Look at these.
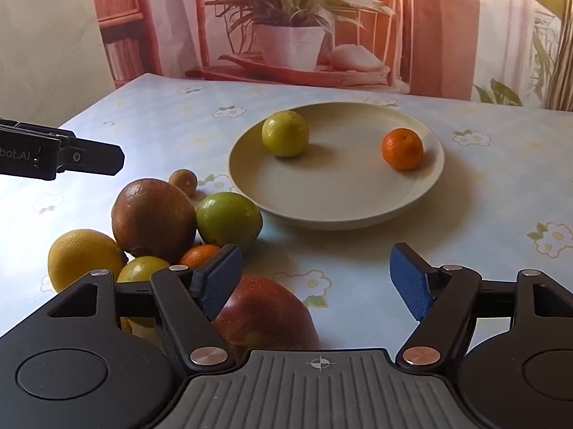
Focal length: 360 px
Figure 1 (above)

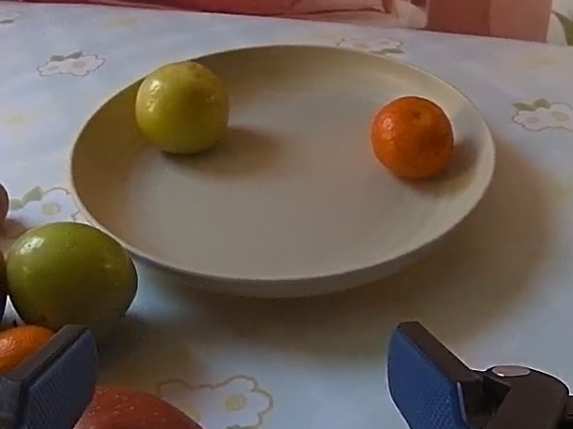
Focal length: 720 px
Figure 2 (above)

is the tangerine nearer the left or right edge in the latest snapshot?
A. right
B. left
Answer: A. right
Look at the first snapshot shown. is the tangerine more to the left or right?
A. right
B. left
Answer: A. right
